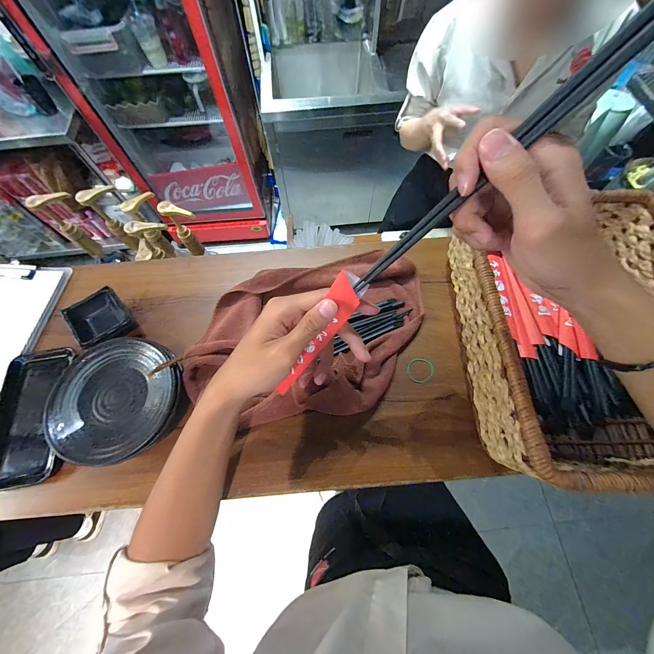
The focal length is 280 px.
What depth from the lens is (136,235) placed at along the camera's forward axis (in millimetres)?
521

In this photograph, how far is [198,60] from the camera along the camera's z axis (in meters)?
1.14

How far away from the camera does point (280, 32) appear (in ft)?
4.44

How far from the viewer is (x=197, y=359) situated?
1.179 ft

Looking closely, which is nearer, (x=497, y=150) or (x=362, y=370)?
(x=497, y=150)

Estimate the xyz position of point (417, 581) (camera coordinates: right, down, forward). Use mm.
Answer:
(107, 299, 331)

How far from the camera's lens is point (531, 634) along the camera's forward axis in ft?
0.85

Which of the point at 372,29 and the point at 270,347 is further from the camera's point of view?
the point at 372,29

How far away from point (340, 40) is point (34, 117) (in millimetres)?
1408

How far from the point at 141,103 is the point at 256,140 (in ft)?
1.98

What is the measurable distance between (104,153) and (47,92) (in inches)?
9.98

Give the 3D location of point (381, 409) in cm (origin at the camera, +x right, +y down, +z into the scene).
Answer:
(6.9, 10.3, 35.6)

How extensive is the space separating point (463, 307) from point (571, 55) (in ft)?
2.00

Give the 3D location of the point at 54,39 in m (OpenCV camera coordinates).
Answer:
(-1.013, -1.069, 1.049)

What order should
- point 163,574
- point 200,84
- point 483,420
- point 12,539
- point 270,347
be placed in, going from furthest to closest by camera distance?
point 200,84 → point 12,539 → point 483,420 → point 163,574 → point 270,347

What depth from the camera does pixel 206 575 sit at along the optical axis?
293 mm

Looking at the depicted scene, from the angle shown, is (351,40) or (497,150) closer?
(497,150)

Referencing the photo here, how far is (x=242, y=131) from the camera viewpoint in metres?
1.33

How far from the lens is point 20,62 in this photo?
40.99 inches

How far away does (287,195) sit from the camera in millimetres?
1537

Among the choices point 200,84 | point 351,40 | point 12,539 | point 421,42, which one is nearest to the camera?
point 421,42

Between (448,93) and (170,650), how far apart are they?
0.99 meters

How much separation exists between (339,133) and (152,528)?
1.56 metres
